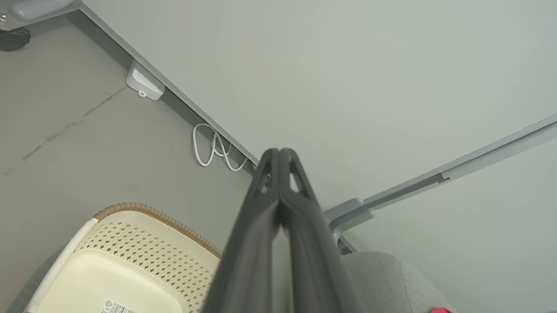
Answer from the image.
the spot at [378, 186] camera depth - 88 cm
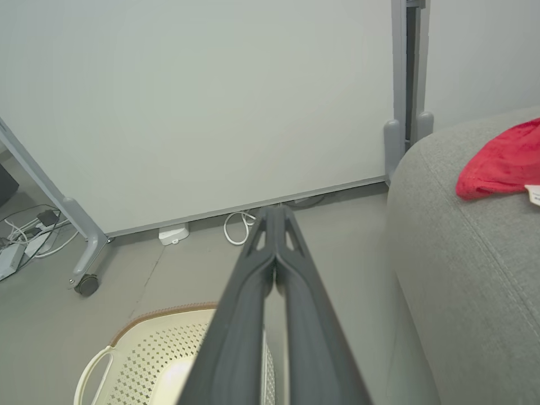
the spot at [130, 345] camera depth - 52 cm
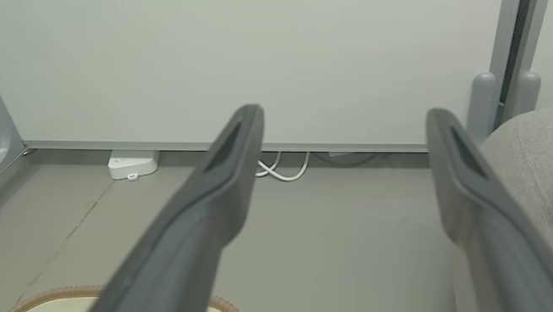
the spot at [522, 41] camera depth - 63 cm
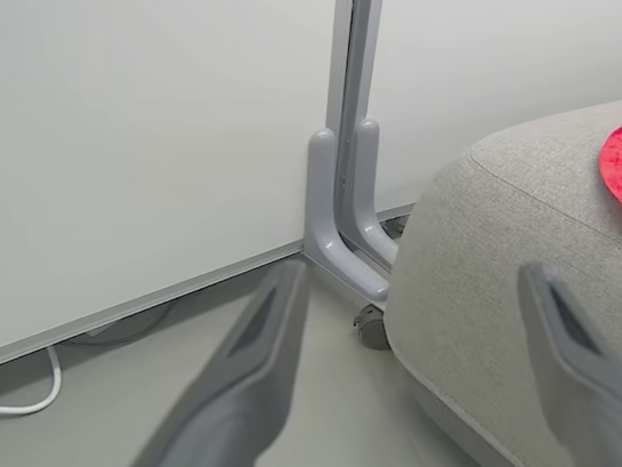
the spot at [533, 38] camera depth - 89 cm
